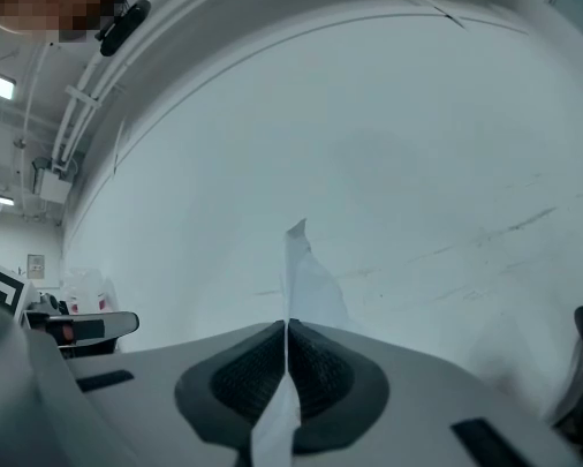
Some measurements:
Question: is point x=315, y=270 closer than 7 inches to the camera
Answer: No.

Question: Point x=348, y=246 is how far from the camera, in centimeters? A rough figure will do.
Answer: I'd say 41 centimeters.

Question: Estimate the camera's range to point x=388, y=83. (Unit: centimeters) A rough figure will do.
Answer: It's 43 centimeters away.

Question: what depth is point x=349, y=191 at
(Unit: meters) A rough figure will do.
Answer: I'd say 0.43 meters.

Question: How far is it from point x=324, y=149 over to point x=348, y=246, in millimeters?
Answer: The distance is about 282 millimeters.

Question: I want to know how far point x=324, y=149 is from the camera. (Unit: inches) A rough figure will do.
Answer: 18 inches or so.

